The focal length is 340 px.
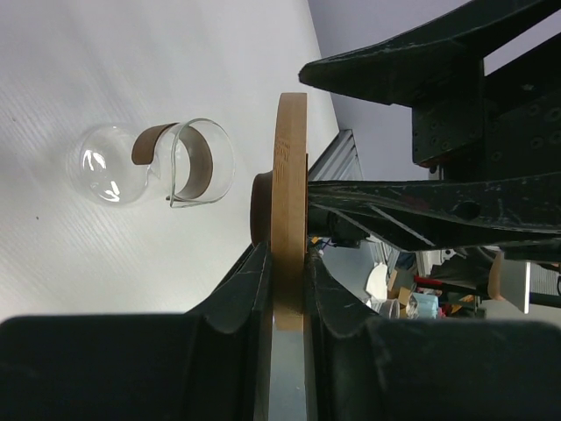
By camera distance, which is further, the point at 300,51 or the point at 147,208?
the point at 300,51

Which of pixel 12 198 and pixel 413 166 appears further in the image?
pixel 413 166

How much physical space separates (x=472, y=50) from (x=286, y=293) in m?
0.141

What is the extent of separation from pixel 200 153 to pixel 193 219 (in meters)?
0.187

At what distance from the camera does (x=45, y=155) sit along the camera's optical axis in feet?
0.996

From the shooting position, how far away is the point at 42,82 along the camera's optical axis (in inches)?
11.77

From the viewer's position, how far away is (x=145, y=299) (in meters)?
0.398

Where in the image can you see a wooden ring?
(289,175)

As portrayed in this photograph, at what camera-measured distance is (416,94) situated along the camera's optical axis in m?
0.194

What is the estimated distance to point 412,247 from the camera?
0.190 metres

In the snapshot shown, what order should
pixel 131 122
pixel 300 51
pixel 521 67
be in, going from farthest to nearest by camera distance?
1. pixel 300 51
2. pixel 131 122
3. pixel 521 67

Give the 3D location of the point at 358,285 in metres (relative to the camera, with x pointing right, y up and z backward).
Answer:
(0.207, -0.210, -0.968)

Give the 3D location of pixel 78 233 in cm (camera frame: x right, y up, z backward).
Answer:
(-20.1, -2.2, -33.1)

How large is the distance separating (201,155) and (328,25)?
59.8 centimetres

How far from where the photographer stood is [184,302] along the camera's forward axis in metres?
0.448

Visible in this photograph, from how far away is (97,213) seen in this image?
0.346 meters

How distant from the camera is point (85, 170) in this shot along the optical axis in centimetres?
33.3

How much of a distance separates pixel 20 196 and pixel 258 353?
312 mm
